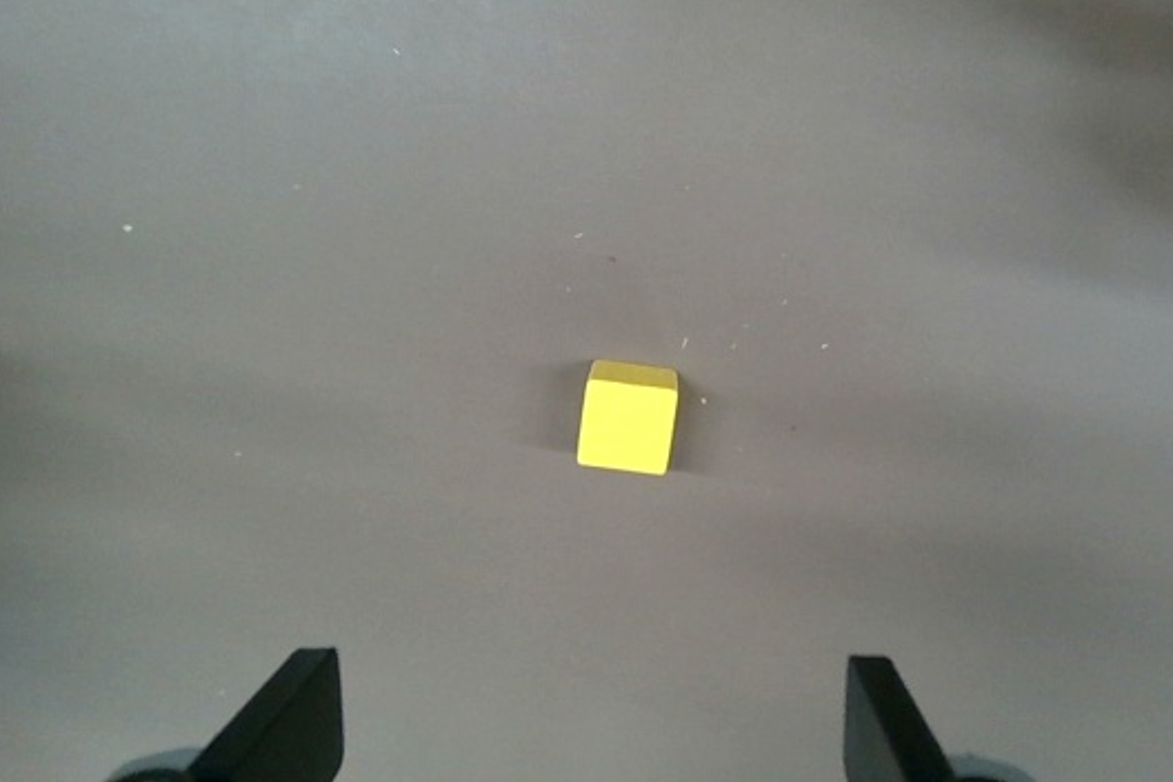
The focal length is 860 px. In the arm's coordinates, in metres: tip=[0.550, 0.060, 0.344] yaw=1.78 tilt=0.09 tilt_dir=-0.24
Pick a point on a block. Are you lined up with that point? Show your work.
Block: pixel (632, 398)
Going straight down, the gripper lands at: (657, 348)
Error right in the image ~ -0.012 m
Error up in the image ~ -0.019 m
Image right, in the arm's axes = (cos(yaw), sin(yaw)) = (cos(1.78), sin(1.78)) = (-0.208, 0.978)
Image up, in the arm's axes = (-sin(yaw), cos(yaw)) = (-0.978, -0.208)
Move = error right * image right + error up * image up = -0.012 * (-0.208, 0.978) + (-0.019) * (-0.978, -0.208) = (0.021, -0.008) m
Goal = tip + move = (0.550, 0.060) + (0.021, -0.008) = (0.571, 0.052) m
Distance to move = sqrt(0.021**2 + (-0.008)**2) = 0.022 m
Lined up (within 0.02 m)? 0.022 >= 0.02, so no
